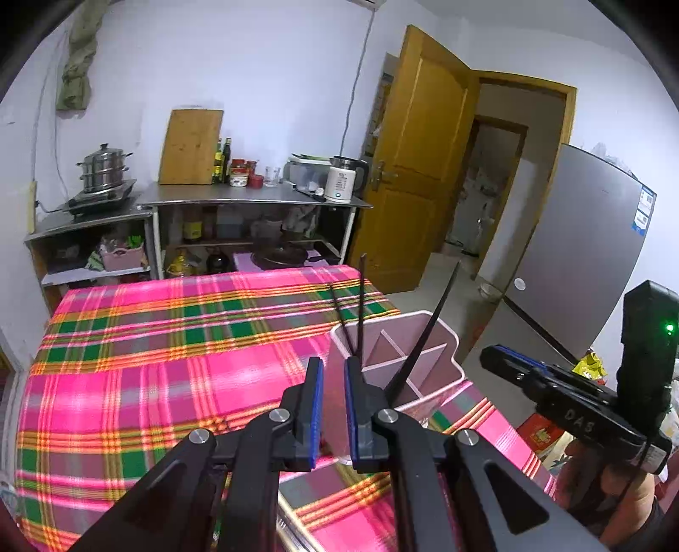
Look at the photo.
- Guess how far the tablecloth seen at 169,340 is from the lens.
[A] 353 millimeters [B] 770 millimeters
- [A] 353 millimeters
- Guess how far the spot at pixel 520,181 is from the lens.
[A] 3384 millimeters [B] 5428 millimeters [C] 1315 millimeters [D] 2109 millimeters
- [D] 2109 millimeters
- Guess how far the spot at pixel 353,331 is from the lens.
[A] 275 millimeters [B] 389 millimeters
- [A] 275 millimeters
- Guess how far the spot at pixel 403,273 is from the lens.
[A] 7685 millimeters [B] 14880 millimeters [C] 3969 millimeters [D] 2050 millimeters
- [D] 2050 millimeters
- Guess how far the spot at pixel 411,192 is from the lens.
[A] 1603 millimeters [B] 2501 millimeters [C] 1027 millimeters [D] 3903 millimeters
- [A] 1603 millimeters
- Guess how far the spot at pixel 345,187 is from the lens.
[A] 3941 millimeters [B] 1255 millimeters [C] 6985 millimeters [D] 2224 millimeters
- [B] 1255 millimeters
